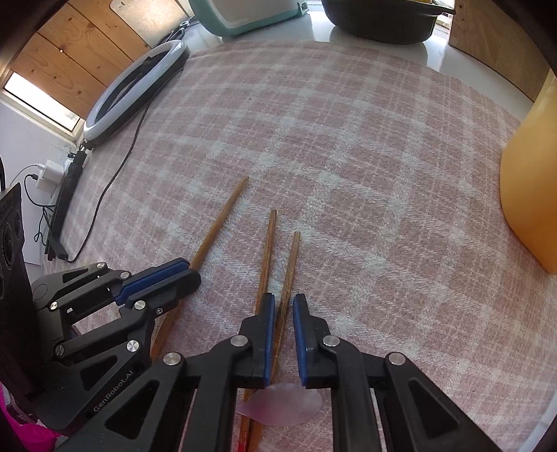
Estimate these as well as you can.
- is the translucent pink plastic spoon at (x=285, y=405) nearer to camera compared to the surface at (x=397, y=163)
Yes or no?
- Yes
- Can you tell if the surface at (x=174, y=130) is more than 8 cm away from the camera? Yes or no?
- Yes
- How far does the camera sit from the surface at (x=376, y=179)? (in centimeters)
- It's 13.1 cm away.
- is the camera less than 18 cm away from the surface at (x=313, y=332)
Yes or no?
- Yes
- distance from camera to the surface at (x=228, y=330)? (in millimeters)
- The surface at (x=228, y=330) sits about 131 mm away.
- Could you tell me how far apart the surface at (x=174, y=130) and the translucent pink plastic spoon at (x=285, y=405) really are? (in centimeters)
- Somewhere around 27.1 cm.
